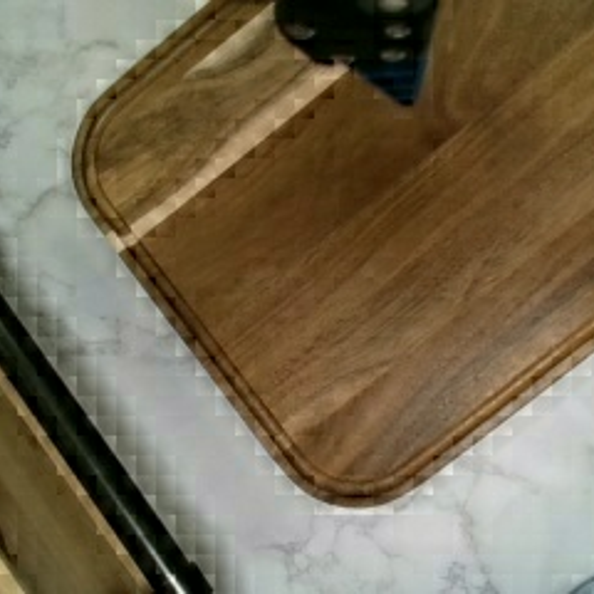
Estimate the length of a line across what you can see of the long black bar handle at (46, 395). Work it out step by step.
Physical span ~ 1.9 cm
Edge pixels: (30, 407), (62, 384)
Span in the image = sqrt((62 - 30)**2 + (407 - 384)**2) = 39 px
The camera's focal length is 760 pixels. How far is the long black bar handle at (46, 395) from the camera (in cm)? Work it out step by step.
Depth = focal length * physical span / span in the image = 760 * 1.9 / 39 = 37.0 cm
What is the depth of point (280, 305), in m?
0.460
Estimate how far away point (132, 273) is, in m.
0.473
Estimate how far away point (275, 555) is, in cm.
46.2
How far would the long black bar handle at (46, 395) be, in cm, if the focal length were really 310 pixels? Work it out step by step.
Depth = focal length * physical span / span in the image = 310 * 1.9 / 39 = 15.1 cm
